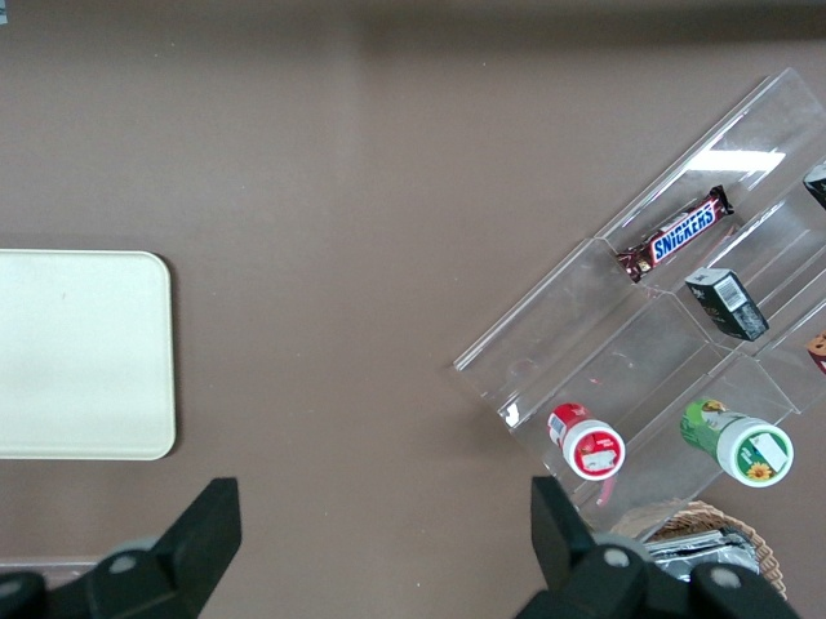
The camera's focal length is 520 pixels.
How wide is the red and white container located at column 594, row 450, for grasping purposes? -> To fit around the red and white container located at column 594, row 450, the fingers should spread 46 mm.
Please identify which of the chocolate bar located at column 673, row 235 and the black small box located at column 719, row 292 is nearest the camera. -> Looking at the chocolate bar located at column 673, row 235 and the black small box located at column 719, row 292, the camera sits closer to the black small box.
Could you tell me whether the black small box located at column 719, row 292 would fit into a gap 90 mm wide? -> yes
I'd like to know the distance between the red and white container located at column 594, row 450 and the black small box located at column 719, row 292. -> The segment joining the red and white container located at column 594, row 450 and the black small box located at column 719, row 292 has a length of 189 mm.
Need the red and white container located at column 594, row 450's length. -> The longest side of the red and white container located at column 594, row 450 is approximately 84 mm.
